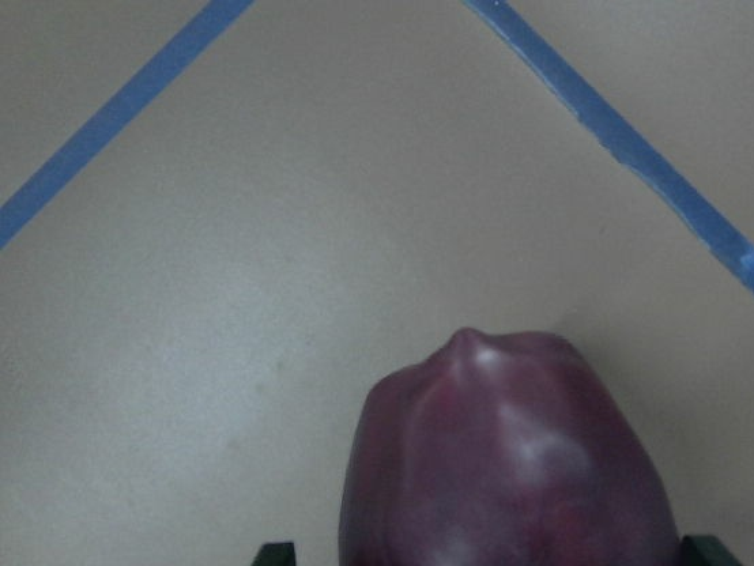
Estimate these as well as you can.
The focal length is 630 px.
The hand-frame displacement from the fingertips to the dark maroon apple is 0.2 cm to the right, 2.1 cm up and 3.0 cm back.
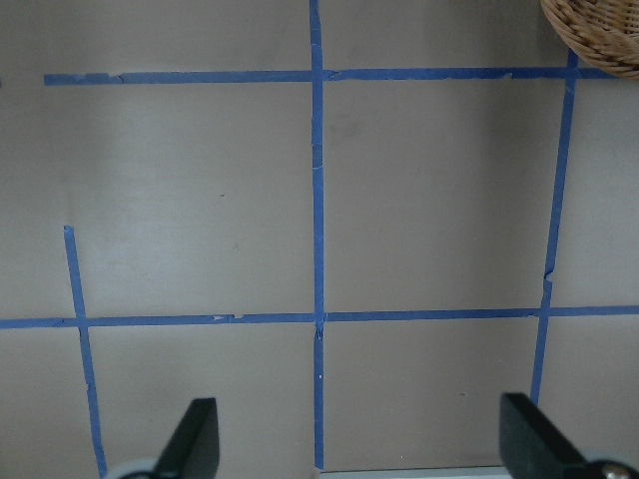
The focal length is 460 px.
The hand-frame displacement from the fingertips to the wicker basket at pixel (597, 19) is 22.9 cm to the right, 22.2 cm up and 27.0 cm forward.
